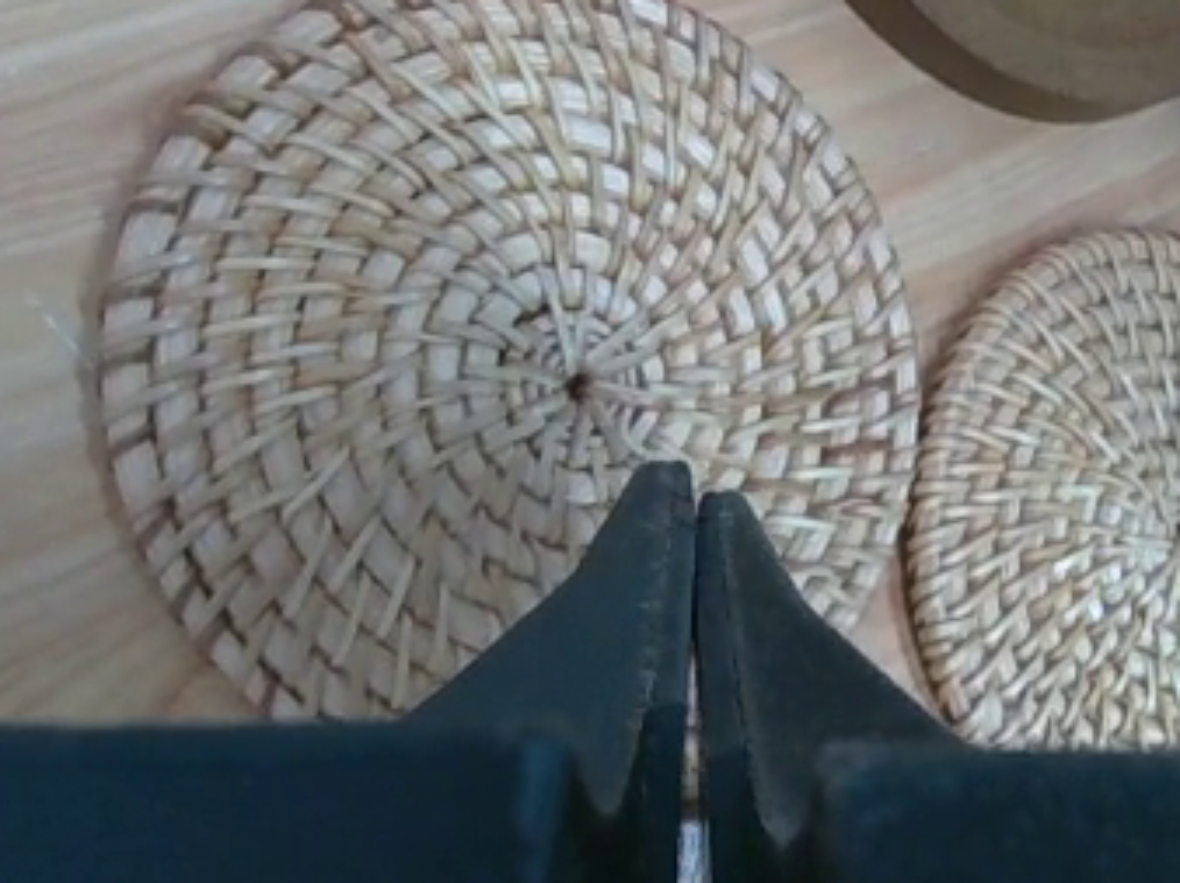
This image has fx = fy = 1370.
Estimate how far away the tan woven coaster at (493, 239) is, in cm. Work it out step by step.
Physical size ~ 10.7 cm
Edges: (104, 402), (887, 243)
Apparent size = sqrt((887 - 104)**2 + (402 - 243)**2) = 799 px
Distance = focal length * physical size / apparent size = 1370 * 10.7 / 799 = 18.3 cm
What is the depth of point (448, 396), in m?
0.167
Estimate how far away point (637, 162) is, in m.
0.183
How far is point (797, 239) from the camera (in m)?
0.193
